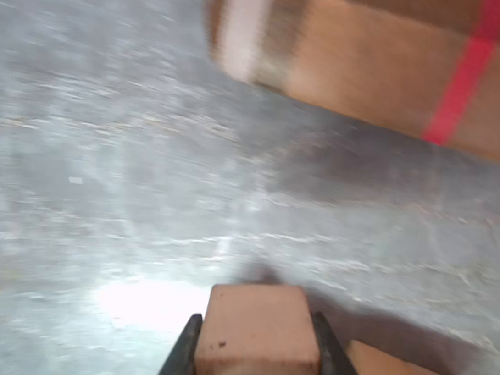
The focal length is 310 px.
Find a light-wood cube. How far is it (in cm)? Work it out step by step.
Pixel: (258, 356)
Endpoints: (195, 362), (319, 362)
Size in pixels = 319 - 195 = 124 px
Real size ~ 3.0 cm
Distance = focal length * real size / size in pixels = 310 * 3.0 / 124 = 7.5 cm
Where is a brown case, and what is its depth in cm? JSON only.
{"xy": [426, 51], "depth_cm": 11.8}
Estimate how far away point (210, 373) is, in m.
0.08
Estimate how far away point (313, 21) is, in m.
0.12
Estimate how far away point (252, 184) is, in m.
0.17
